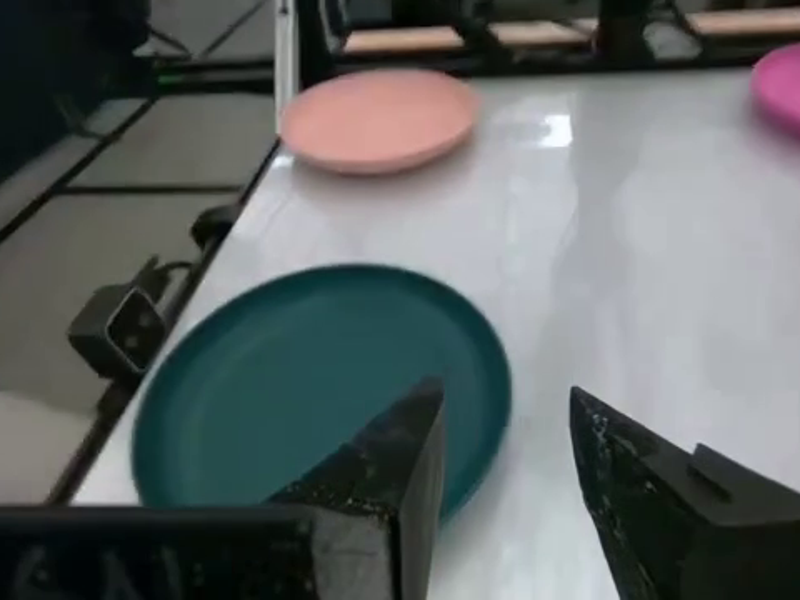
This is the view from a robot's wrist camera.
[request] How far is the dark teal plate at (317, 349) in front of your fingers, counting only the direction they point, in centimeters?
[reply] 20.2 centimeters
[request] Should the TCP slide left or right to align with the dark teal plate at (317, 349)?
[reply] left
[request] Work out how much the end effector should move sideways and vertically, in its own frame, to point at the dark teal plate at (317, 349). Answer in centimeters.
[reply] left: 9.0 centimeters; down: 8.7 centimeters
